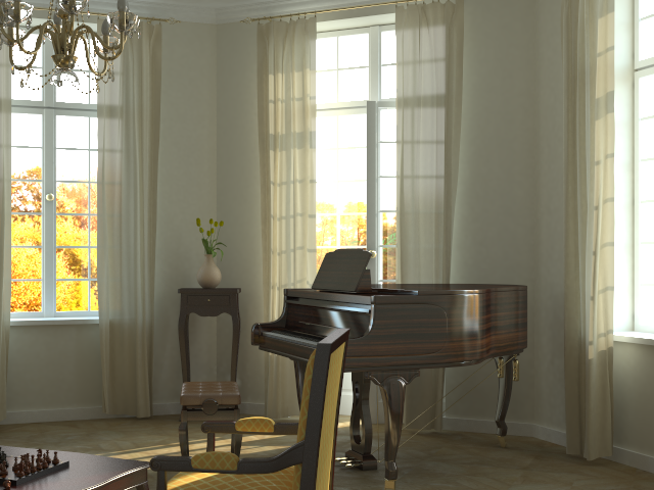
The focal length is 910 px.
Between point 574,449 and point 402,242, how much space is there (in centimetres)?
203

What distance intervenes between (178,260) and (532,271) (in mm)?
3049

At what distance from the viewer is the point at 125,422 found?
7523 millimetres

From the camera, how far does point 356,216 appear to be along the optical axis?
7.97 metres

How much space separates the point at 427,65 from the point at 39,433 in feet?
13.8

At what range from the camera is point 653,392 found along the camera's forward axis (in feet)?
19.3

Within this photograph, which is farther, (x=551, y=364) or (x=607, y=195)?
(x=551, y=364)

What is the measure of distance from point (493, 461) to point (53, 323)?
3767 millimetres

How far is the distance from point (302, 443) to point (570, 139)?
4096 mm

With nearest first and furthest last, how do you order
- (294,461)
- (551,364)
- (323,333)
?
(294,461) < (323,333) < (551,364)

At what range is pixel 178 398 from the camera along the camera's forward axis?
26.1 ft

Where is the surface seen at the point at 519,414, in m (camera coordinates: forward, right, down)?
(7.09, 1.49, 1.32)

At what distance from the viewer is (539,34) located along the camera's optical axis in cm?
705

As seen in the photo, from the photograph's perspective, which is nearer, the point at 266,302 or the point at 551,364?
the point at 551,364

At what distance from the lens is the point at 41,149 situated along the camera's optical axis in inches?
309

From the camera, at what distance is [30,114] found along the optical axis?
7816 millimetres

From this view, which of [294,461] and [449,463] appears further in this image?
[449,463]

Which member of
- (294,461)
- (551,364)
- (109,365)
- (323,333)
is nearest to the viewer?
(294,461)

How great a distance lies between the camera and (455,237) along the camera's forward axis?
7.31 m

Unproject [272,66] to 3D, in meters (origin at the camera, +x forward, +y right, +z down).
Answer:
(7.74, -0.47, -1.52)

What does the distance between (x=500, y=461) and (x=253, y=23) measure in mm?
4301

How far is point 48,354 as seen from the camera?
7537 mm

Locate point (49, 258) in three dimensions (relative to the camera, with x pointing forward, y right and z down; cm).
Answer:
(783, -243, 12)
